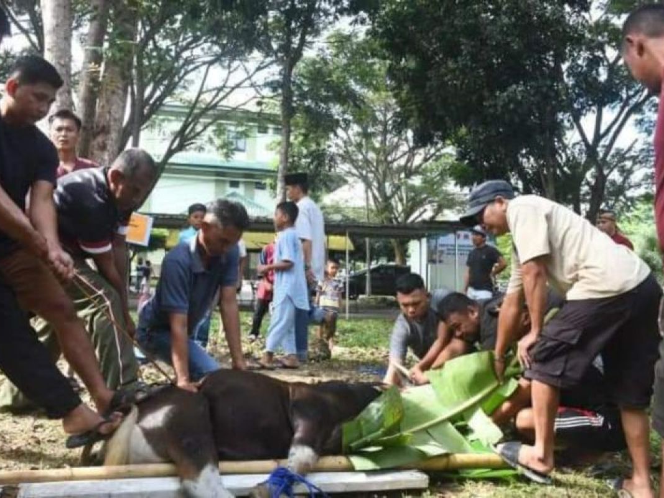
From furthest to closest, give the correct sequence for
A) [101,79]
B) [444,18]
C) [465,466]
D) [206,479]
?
[444,18] → [101,79] → [465,466] → [206,479]

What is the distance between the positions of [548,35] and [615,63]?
2012mm

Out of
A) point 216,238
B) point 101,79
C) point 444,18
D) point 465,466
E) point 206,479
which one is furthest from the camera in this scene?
point 444,18

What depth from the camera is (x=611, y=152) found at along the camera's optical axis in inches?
708

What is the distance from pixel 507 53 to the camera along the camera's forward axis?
13.8m

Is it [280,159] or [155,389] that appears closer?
[155,389]

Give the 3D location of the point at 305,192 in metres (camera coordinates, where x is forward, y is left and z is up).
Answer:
(8.19, 0.30, 0.66)

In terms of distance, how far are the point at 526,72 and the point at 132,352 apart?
11332 mm

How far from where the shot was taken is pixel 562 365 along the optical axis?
3661 mm

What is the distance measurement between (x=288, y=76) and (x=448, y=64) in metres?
3.59

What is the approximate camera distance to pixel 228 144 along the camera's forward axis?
71.8 feet

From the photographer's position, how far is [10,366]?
3.44 m

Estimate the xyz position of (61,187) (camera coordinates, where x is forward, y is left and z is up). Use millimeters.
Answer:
(4505, 1737, 393)

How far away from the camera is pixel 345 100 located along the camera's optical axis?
17.0 m

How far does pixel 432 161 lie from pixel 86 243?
26.9 meters

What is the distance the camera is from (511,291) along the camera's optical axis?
13.6ft

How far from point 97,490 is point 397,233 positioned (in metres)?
19.0

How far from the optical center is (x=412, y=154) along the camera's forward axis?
2934 centimetres

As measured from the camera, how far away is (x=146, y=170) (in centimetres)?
430

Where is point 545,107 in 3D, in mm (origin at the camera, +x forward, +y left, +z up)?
(13536, -4057, 2692)

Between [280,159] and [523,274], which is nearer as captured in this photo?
[523,274]

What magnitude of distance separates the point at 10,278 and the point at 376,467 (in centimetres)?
212

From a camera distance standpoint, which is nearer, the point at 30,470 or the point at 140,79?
the point at 30,470
